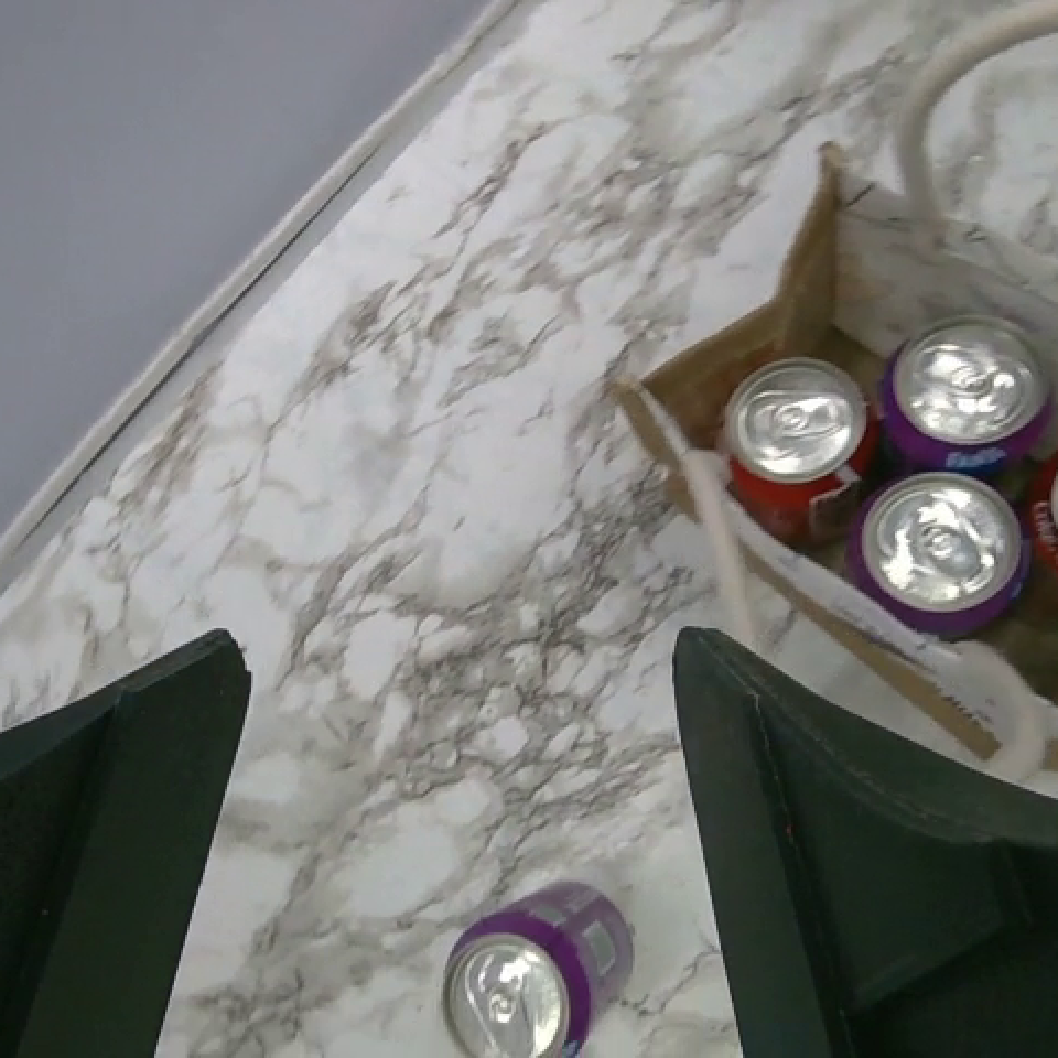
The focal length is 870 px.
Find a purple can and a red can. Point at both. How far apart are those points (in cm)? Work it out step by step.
Purple can: pixel (964, 395), depth: about 33.5 cm
Red can: pixel (796, 430), depth: about 35.3 cm
Difference across the image: about 6.1 cm
Depth difference = 35.3 - 33.5 = 1.8 cm
Straight-line distance = sqrt(difference across the image^2 + depth difference^2) = sqrt(6.1^2 + 1.8^2) = 6.4 cm
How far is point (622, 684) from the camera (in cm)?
46.9
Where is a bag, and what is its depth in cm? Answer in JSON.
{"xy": [880, 265], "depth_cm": 37.4}
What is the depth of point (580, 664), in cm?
47.9
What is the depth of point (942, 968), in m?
0.063
